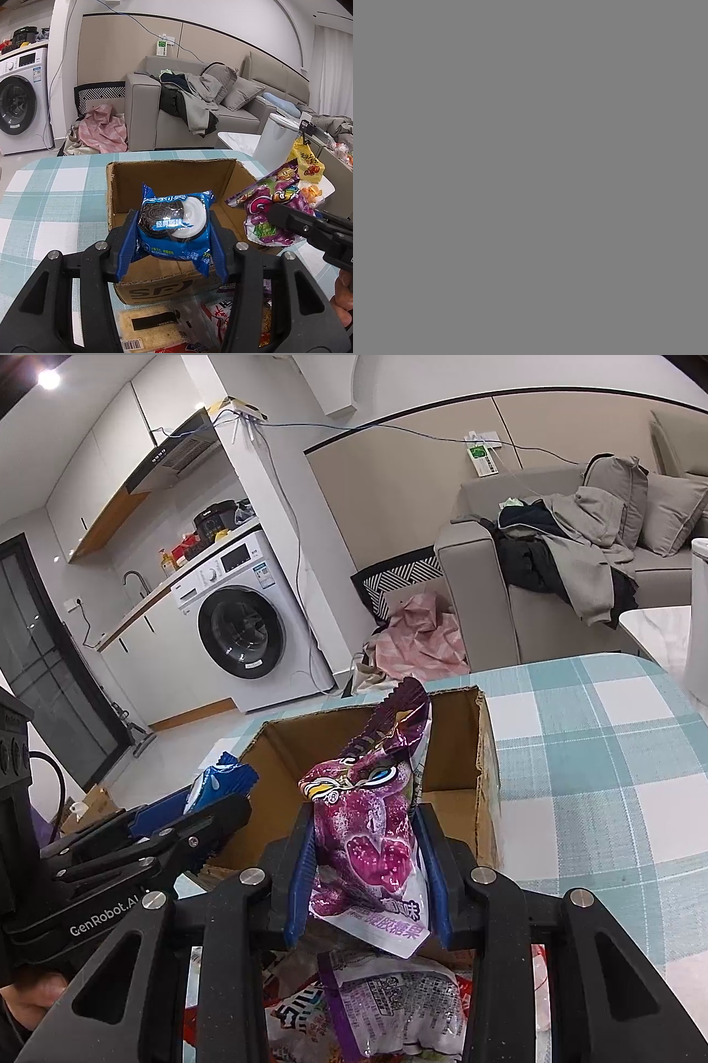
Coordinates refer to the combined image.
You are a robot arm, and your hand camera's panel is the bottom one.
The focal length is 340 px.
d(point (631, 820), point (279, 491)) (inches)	59
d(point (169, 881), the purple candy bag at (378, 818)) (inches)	3
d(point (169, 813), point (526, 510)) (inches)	58
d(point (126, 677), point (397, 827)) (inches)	107
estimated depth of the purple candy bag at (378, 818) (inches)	4
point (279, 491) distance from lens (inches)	46
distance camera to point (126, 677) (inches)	84
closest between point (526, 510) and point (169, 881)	point (169, 881)
